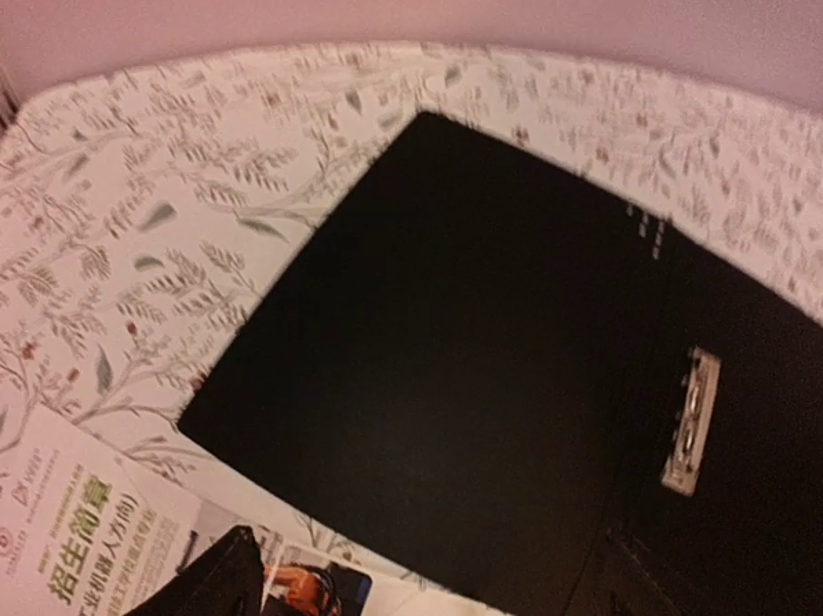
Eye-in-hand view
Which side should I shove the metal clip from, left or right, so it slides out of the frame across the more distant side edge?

right

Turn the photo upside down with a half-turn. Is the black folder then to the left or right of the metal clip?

right

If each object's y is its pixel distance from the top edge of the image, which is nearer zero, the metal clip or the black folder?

the black folder

